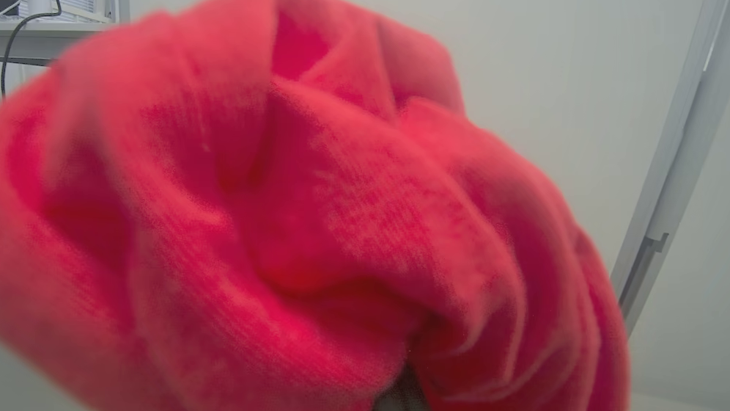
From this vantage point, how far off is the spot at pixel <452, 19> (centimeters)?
Approximately 55.5 cm.
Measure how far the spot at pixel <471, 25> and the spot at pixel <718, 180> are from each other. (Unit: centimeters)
About 42.5 cm.
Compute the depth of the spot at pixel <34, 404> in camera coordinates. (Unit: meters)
About 0.626 m.
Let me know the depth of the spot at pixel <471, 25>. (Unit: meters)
That's 0.554 m.
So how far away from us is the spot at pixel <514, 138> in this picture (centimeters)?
Its depth is about 59.9 cm.
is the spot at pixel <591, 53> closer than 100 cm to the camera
yes
